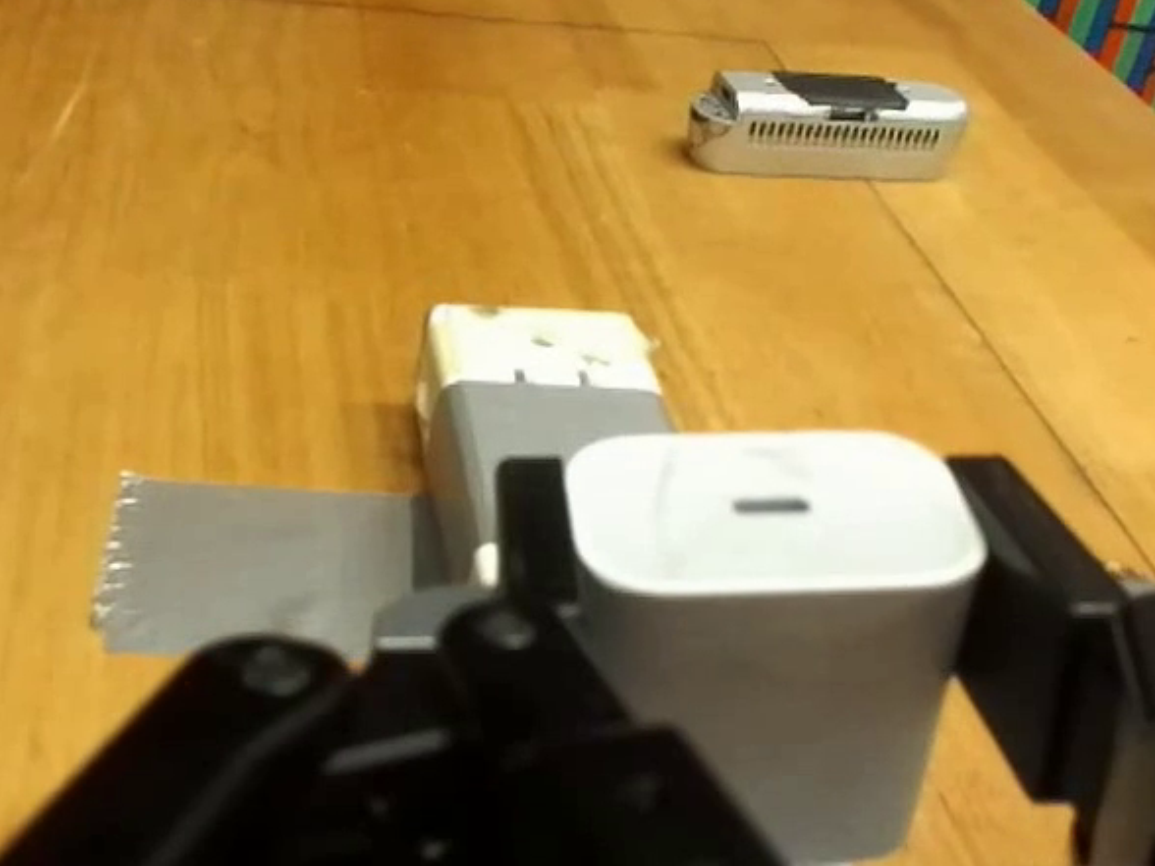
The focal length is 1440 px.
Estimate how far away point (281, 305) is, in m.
0.34
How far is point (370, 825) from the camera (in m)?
0.12
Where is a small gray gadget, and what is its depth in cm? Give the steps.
Location: (824, 144)
Edge pixels: (690, 119), (965, 132)
Size in the image = √((965 − 690)² + (132 − 119)²) = 275 px
True size ≈ 8.7 cm
Depth = focal length × true size / size in the image = 1440 × 8.7 / 275 = 45.6 cm
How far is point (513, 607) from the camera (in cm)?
12.6
